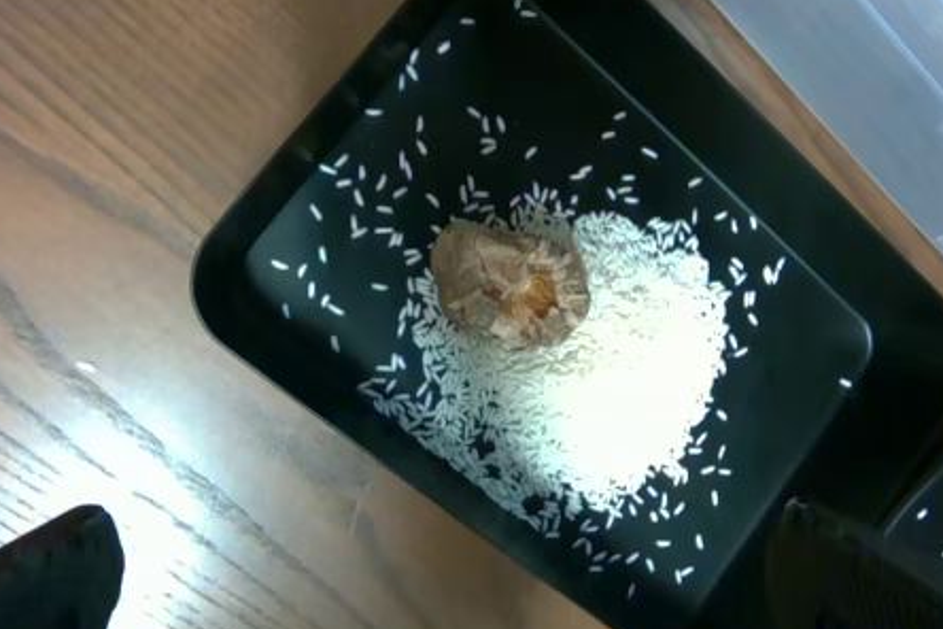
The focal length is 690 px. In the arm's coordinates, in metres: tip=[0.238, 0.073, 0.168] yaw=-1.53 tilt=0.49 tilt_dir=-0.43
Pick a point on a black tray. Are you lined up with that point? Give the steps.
Black tray: at (557, 66)
Where the gripper would land: (334, 371)
Gap right in the picture ≈ 0.089 m
Gap up in the picture ≈ 0.123 m
Picture right, in the arm's axes = (cos(yaw), sin(yaw)) = (cos(-1.53), sin(-1.53)) = (0.041, -0.999)
Picture up, in the arm's axes = (-sin(yaw), cos(yaw)) = (0.999, 0.041)
Move = gap right × picture right + gap up × picture up = 0.089 × (0.041, -0.999) + 0.123 × (0.999, 0.041) = (0.127, -0.084) m
Target = tip + move = (0.238, 0.073) + (0.127, -0.084) = (0.365, -0.011) m
Distance to move = √(0.127² + (-0.084)²) = 0.152 m
Lined up (within 0.02 m)? 0.152 ≥ 0.02, so no
